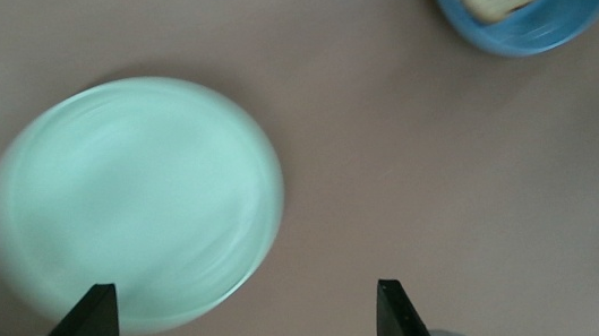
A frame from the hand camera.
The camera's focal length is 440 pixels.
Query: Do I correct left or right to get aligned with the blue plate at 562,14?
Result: Right.
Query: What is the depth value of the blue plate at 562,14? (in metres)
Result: Roughly 0.385 meters.
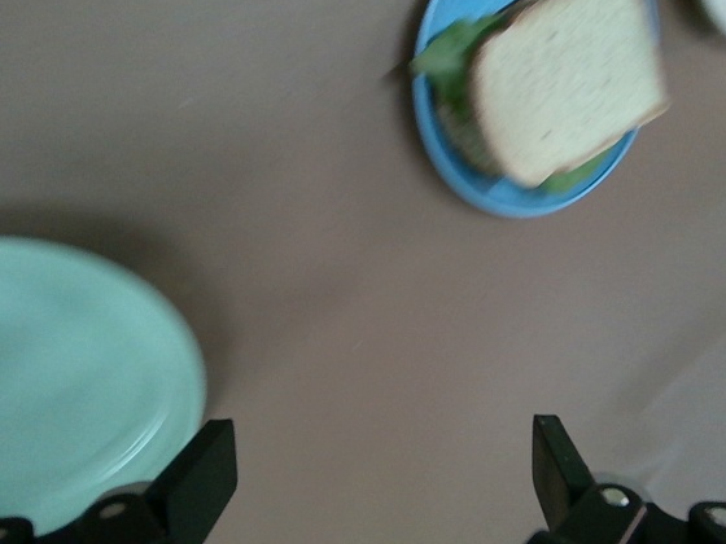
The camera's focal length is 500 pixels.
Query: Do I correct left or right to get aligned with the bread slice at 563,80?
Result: Right.
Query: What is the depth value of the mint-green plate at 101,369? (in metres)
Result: Roughly 0.298 meters.
